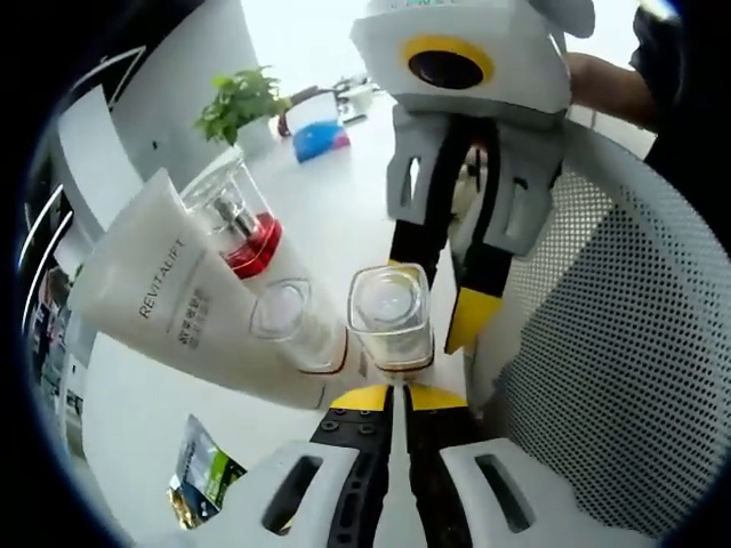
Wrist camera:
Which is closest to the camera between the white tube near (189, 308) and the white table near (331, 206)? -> The white tube.
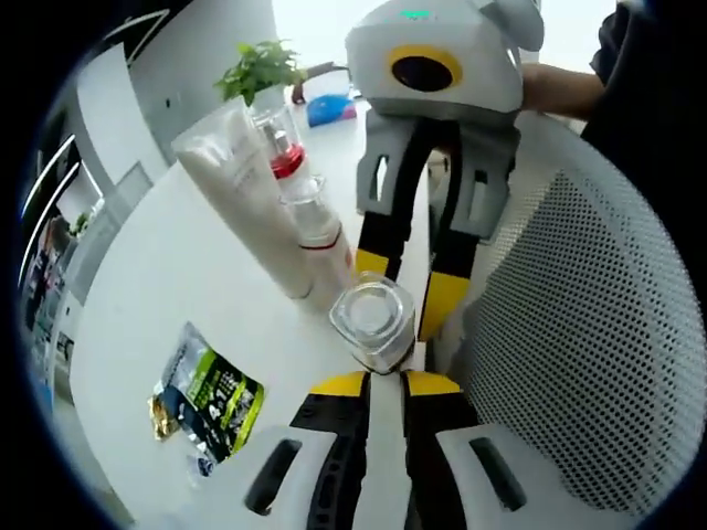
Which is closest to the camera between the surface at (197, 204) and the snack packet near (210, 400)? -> The snack packet near (210, 400).
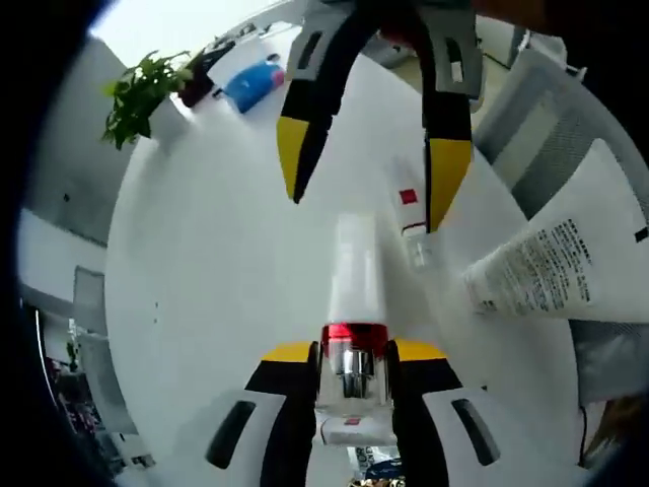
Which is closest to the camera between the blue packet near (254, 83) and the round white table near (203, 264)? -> The round white table.
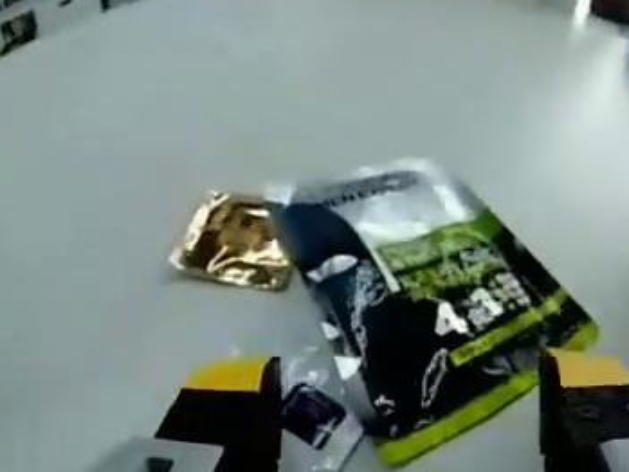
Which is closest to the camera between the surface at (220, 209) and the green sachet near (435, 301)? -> The green sachet near (435, 301).
